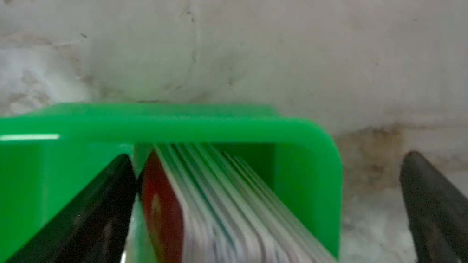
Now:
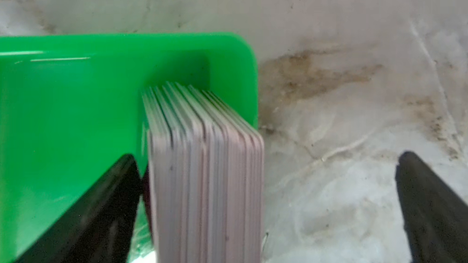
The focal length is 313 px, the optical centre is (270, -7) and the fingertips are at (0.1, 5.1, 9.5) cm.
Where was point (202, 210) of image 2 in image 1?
out of view
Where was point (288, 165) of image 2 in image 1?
out of view
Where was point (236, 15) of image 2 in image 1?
[301, 71]
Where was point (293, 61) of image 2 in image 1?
[379, 137]
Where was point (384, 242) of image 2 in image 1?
out of view
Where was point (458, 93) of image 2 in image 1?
out of view
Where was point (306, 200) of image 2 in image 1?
out of view
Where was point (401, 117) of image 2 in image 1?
out of view
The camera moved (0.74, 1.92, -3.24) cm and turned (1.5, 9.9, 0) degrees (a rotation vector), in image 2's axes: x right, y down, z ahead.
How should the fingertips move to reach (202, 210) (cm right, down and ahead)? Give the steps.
In image 1: out of view, so can't triangulate
Estimated depth ≈ 7.1 cm
Right of the camera ≈ -1.5 cm
Down from the camera ≈ 4.6 cm
From the fingertips = (right, down, depth) − fingertips = (-1.5, 4.6, 7.1) − (0.1, 5.1, 9.5) = (-1.6, -0.5, -2.4) cm
Between the fingers? maybe
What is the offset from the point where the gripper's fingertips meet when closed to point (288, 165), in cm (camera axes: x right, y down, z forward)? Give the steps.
In image 1: out of view, so can't triangulate
Estimated depth ≈ 13.8 cm
Right of the camera ≈ 0.8 cm
Down from the camera ≈ 7.1 cm
From the fingertips = (right, down, depth) − fingertips = (0.8, 7.1, 13.8) − (0.1, 5.1, 9.5) = (0.7, 2.0, 4.3) cm
Between the fingers? no
